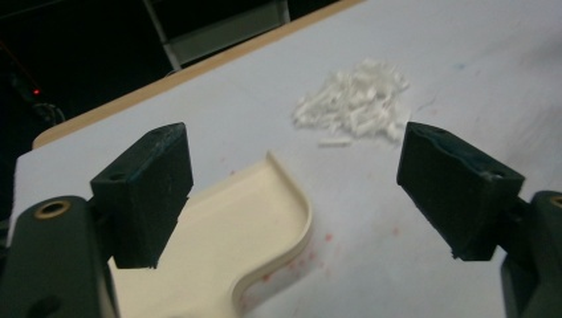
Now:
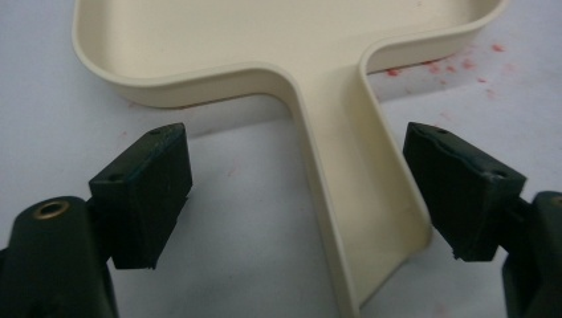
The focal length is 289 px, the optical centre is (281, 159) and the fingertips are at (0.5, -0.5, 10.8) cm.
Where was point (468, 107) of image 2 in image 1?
[316, 288]
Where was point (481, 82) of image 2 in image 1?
[321, 267]
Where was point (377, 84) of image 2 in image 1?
[256, 291]
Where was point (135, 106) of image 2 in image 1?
out of view
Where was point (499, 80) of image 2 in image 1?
[332, 261]
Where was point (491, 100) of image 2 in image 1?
[328, 278]
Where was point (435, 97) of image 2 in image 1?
[294, 288]
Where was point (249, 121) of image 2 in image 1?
out of view
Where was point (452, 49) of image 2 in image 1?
[299, 249]
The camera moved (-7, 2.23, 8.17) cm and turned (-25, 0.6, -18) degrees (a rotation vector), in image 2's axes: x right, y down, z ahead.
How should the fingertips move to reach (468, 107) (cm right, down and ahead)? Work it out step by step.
In image 1: (316, 288)
Lens distortion: small
Corrected for the turn = (316, 288) rotated by (25, -0.6, 18) degrees = (291, 160)
Parallax in x = 291 − 468 = -177 px
Pixels from centre = 291 − 281 = 10 px
Depth = (focal length × move right − pixels from centre × move ahead) ÷ parallax = (289 × (-7) − 10 × 8.17) ÷ (-177) = (-2023 − 81.7) ÷ (-177) = -2104.7 ÷ (-177) = 11.9 cm
Right of the camera = (x − centre x) × depth ÷ focal length = (468 − 281) × 11.9 ÷ 289 = 7.7 cm
Down from the camera = (y − centre y) × depth ÷ focal length = (107 − 159) × 11.9 ÷ 289 = -2.1 cm
From the fingertips = (right, down, depth) − fingertips = (7.7, -2.1, 11.9) − (0.5, -0.5, 10.8) = (7.2, -1.6, 1.1) cm
If I closed now, would that point be between the fingertips? no
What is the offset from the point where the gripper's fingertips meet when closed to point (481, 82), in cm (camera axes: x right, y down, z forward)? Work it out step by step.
In image 1: (321, 267)
Lens distortion: small
Corrected for the turn = (321, 267) rotated by (25, -0.6, 18) degrees = (301, 144)
Parallax in x = 301 − 481 = -180 px
Pixels from centre = 301 − 281 = 20 px
Depth = (focal length × move right − pixels from centre × move ahead) ÷ parallax = (289 × (-7) − 20 × 8.17) ÷ (-180) = (-2023 − 163.4) ÷ (-180) = -2186.4 ÷ (-180) = 12.1 cm
Right of the camera = (x − centre x) × depth ÷ focal length = (481 − 281) × 12.1 ÷ 289 = 8.4 cm
Down from the camera = (y − centre y) × depth ÷ focal length = (82 − 159) × 12.1 ÷ 289 = -3.2 cm
From the fingertips = (right, down, depth) − fingertips = (8.4, -3.2, 12.1) − (0.5, -0.5, 10.8) = (7.9, -2.7, 1.3) cm
If I closed now, would that point be between the fingertips? no
